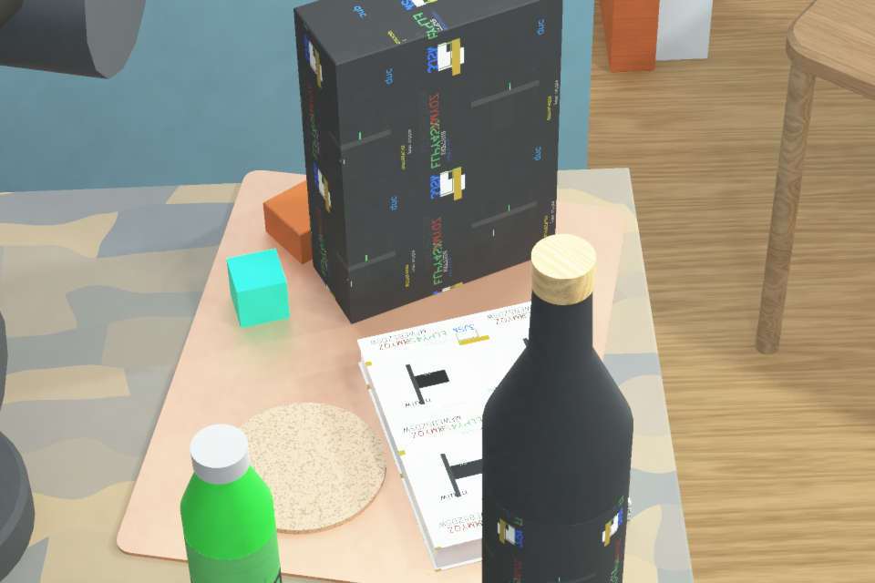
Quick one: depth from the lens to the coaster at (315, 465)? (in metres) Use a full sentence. The distance from the camera to the coaster at (315, 465) is 1.32 metres.
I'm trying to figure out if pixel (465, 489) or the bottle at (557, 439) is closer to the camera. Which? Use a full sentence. Of pixel (465, 489) and the bottle at (557, 439), the camera is closer to the bottle at (557, 439).
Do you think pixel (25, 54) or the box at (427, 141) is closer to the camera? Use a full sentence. Checking pixel (25, 54) against the box at (427, 141), the one with less depth is pixel (25, 54).
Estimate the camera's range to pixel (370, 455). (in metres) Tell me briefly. Along the camera's viewing axis, pixel (370, 455) is 1.33 metres out.
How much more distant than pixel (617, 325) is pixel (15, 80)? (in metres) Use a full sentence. The camera's distance to pixel (15, 80) is greater than its distance to pixel (617, 325) by 0.45 metres.
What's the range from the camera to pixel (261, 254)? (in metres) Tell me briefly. The camera's distance to pixel (261, 254) comes out to 1.41 metres.
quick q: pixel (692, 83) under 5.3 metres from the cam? Yes
